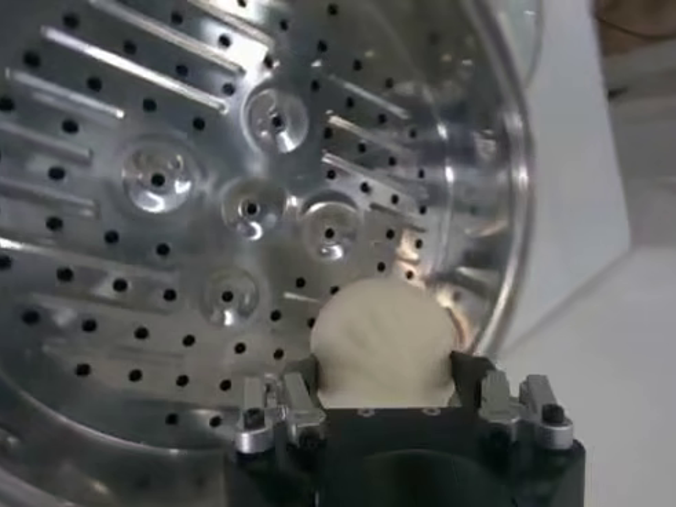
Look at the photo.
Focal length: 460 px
Tell me how far it is between the baozi at (382,342) and the perforated tray at (186,207). A rough figure will do.
124 mm.

Of the baozi at (382,342) and point (434,104), which is a longer way from the camera?
Point (434,104).

Does the gap between the lens and the perforated tray at (186,207) exceed 200 mm? True or false?
True.

